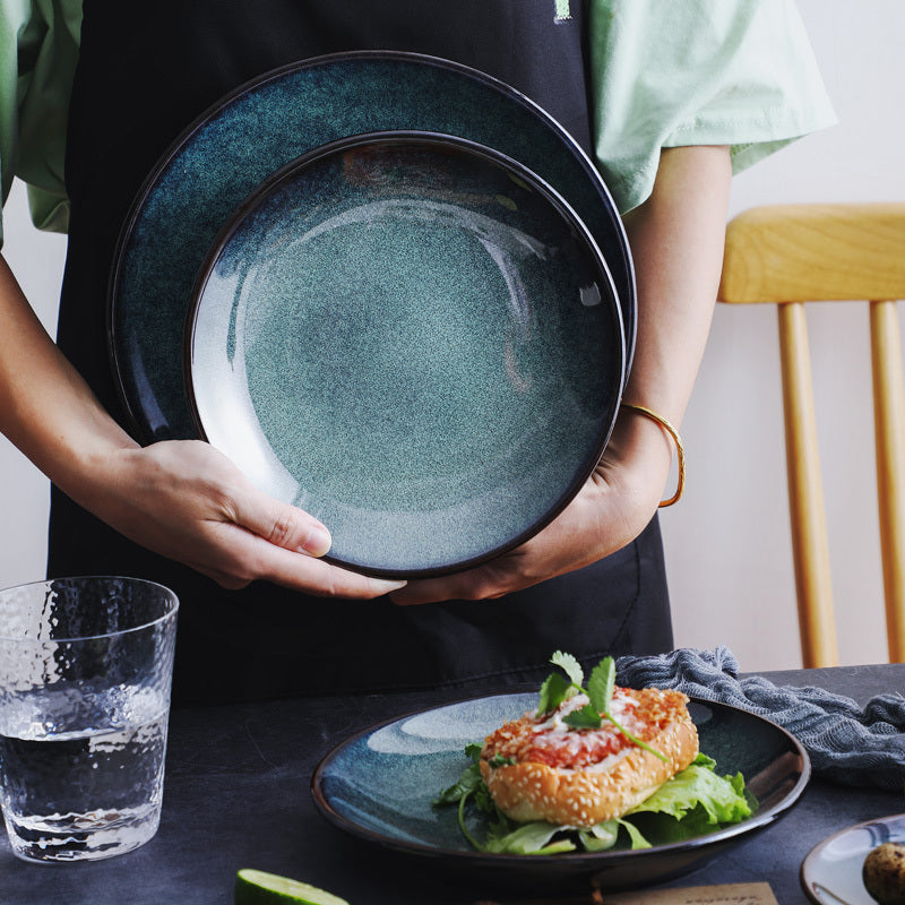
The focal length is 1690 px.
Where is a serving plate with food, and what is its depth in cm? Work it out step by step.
Position in the image: (567, 782)
Edge pixels: (312, 789), (808, 775)
Size in the image = √((808 - 312)² + (789 - 775)²) = 496 px
True size ≈ 20.7 cm
Depth = focal length · true size / size in the image = 1690 · 20.7 / 496 = 70.5 cm
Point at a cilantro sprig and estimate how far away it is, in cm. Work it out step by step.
Position in the image: (593, 692)
Edge pixels: (550, 661), (666, 758)
Size in the image = √((666 - 550)² + (758 - 661)²) = 151 px
True size ≈ 6.4 cm
Depth = focal length · true size / size in the image = 1690 · 6.4 / 151 = 71.6 cm
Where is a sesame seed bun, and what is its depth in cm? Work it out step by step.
Position in the image: (592, 777)
Edge pixels: (490, 791), (696, 734)
Size in the image = √((696 - 490)² + (791 - 734)²) = 214 px
True size ≈ 8.7 cm
Depth = focal length · true size / size in the image = 1690 · 8.7 / 214 = 68.7 cm
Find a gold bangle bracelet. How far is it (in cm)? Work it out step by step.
Position in the image: (674, 440)
Edge pixels: (643, 405), (681, 498)
Size in the image = √((681 - 643)² + (498 - 405)²) = 100 px
True size ≈ 5.5 cm
Depth = focal length · true size / size in the image = 1690 · 5.5 / 100 = 93.0 cm
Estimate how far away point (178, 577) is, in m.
0.947
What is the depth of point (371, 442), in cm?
85.9
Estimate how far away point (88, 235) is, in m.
0.930
